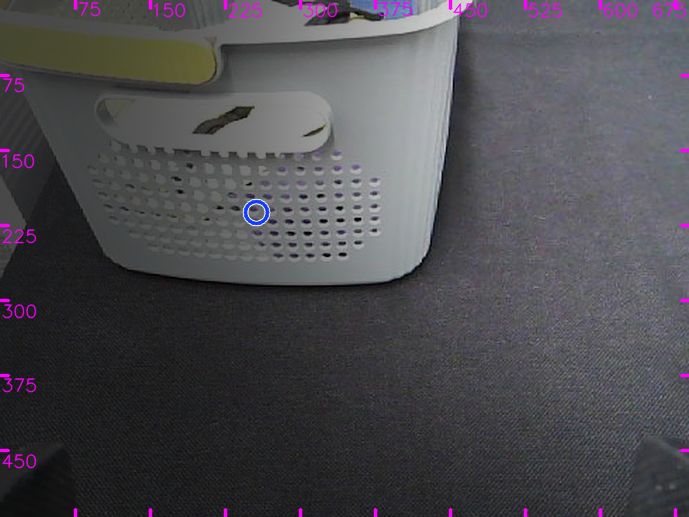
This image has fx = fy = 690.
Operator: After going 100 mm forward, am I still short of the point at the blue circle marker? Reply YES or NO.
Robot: YES
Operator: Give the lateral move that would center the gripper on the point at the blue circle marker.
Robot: left: 51 mm
